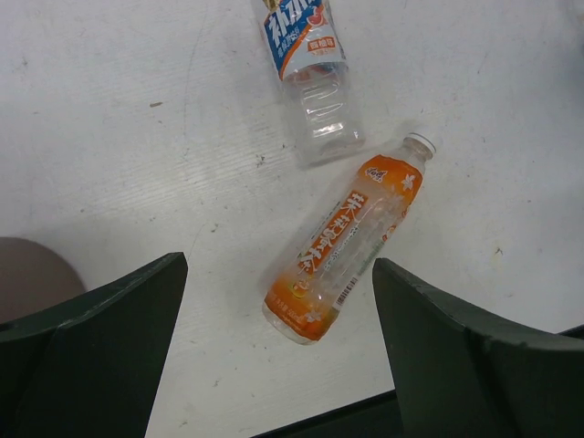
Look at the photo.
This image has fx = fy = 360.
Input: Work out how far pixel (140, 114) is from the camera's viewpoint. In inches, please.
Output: 13.4 in
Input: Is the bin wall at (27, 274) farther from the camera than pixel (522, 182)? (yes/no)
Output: no
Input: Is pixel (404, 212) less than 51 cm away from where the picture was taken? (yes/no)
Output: yes
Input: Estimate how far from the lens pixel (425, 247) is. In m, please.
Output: 0.366 m
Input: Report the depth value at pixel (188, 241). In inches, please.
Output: 13.7 in
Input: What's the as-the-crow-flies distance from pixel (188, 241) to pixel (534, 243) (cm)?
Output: 35.7 cm
